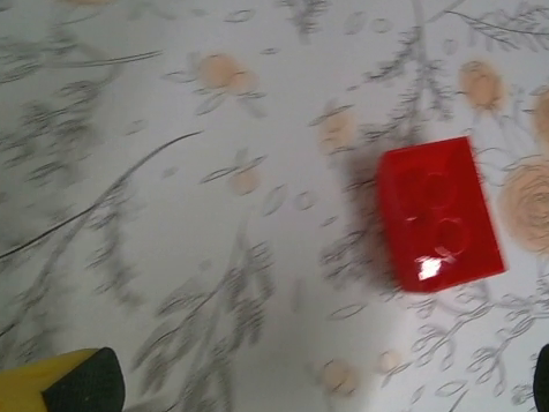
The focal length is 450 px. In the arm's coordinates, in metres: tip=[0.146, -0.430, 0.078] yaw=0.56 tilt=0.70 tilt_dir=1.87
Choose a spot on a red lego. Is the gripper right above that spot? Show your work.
Red lego: at (442, 240)
Where the gripper would land: (287, 343)
Error right in the picture: about 0.048 m
Error up in the picture: about 0.034 m
Picture right, in the arm's axes = (cos(yaw), sin(yaw)) = (cos(0.56), sin(0.56)) = (0.847, 0.531)
Picture up, in the arm's axes = (-sin(yaw), cos(yaw)) = (-0.531, 0.847)
Move = error right * picture right + error up * picture up = 0.048 * (0.847, 0.531) + 0.034 * (-0.531, 0.847) = (0.023, 0.054) m
New position = tip + move = (0.146, -0.430) + (0.023, 0.054) = (0.169, -0.376) m
Length of the move = sqrt(0.023^2 + 0.054^2) = 0.059 m
Lined up (within 0.02 m)? 0.059 >= 0.02, so no
